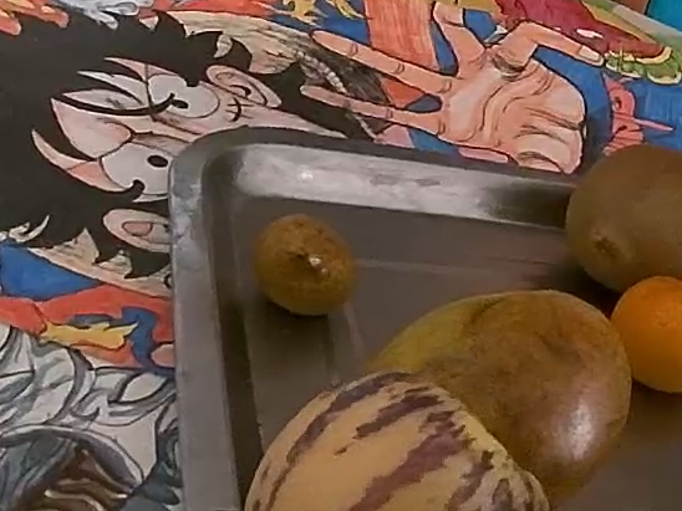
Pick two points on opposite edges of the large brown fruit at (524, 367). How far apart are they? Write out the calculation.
True span ~ 4.9 cm
Opposite edges: (440, 306), (619, 437)
Span in pixels = sqrt((619 - 440)**2 + (437 - 306)**2) = 222 px
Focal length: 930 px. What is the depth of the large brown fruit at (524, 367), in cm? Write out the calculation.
Depth = focal length * true span / span in pixels = 930 * 4.9 / 222 = 20.5 cm
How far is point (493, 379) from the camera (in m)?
0.19
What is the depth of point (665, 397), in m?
0.27
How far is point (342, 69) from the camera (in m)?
0.38
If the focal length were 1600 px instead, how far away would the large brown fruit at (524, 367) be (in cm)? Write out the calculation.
Depth = focal length * true span / span in pixels = 1600 * 4.9 / 222 = 35.3 cm
